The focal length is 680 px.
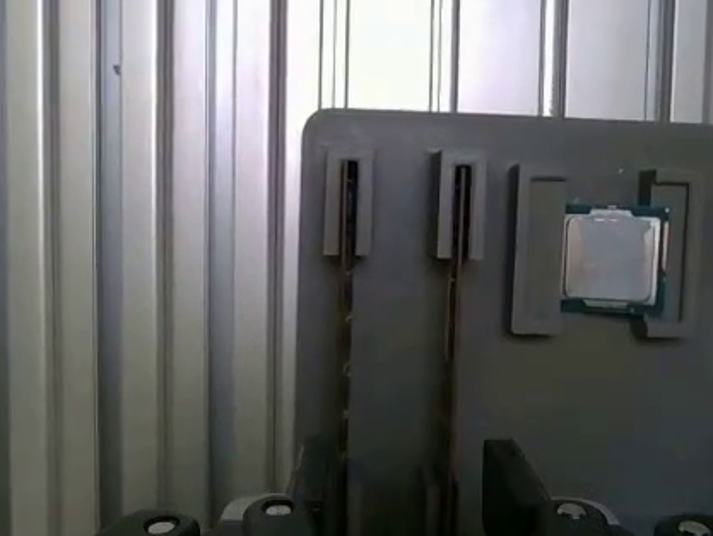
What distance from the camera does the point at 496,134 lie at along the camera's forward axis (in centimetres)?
23.3

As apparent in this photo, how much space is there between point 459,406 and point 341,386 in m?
0.04

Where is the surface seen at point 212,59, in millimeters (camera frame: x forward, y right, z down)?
(237, -51, -74)

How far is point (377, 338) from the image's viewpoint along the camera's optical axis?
23.9 centimetres

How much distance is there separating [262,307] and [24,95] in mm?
112

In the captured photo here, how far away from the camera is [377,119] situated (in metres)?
0.23

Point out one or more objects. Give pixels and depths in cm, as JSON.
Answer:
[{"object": "ram", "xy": [455, 302], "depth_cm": 22.8}, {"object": "gray holder", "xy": [585, 413], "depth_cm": 24.3}]

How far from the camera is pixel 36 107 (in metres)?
0.24

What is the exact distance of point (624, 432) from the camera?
0.24 metres

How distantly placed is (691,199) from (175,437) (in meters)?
0.20

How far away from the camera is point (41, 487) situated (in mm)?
248

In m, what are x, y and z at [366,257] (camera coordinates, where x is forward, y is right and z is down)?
(0.236, 0.004, -0.004)

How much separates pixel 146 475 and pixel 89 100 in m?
0.14

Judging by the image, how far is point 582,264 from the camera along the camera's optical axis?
0.758 feet

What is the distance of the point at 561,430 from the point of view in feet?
0.80
